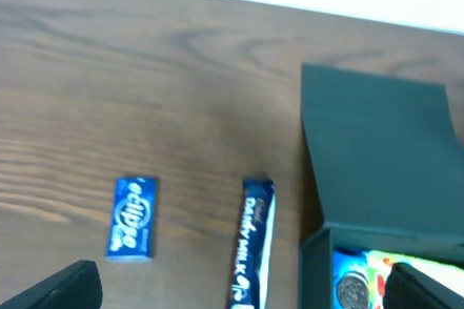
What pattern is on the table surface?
It has a brown wood grain pattern with darker streaks.
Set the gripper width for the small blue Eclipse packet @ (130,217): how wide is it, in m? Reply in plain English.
Looks like 0.040 metres.
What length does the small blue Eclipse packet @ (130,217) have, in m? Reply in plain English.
Looks like 0.078 metres.
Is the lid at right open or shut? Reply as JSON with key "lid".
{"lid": "open"}
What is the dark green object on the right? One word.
Box
